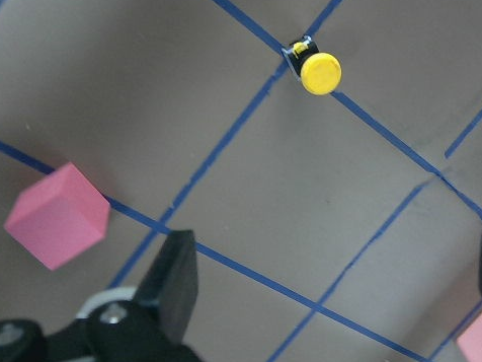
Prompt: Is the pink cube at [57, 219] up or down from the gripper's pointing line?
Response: down

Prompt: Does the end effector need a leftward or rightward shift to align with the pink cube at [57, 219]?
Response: left

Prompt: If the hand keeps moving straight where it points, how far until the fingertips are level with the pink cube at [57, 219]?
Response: 24.7 centimeters

